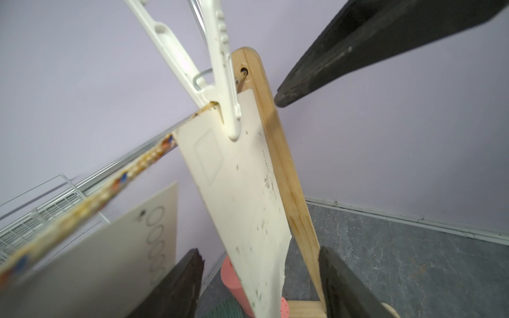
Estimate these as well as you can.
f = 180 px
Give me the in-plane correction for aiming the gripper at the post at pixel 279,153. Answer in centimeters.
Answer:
Right: 1.9 centimeters / up: 2.1 centimeters
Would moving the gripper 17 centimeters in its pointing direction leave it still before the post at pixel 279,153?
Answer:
No
